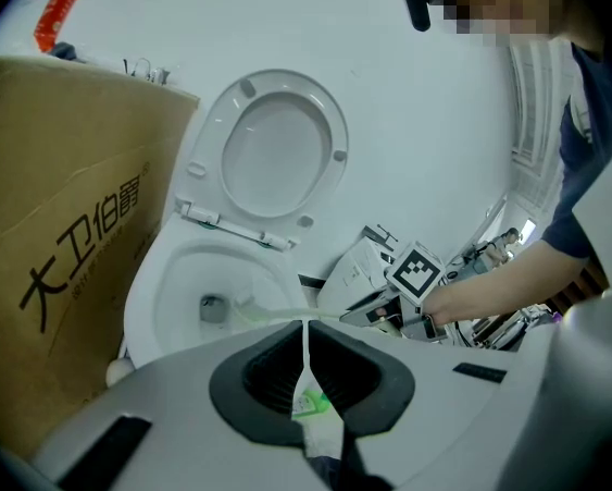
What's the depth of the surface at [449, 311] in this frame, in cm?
20.2 centimeters
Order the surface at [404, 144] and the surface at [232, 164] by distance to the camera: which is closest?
the surface at [232, 164]
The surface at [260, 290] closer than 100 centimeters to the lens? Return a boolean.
true
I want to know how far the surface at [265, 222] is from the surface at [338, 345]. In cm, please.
38.9 centimeters
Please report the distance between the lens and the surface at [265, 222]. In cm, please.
42.6 centimeters
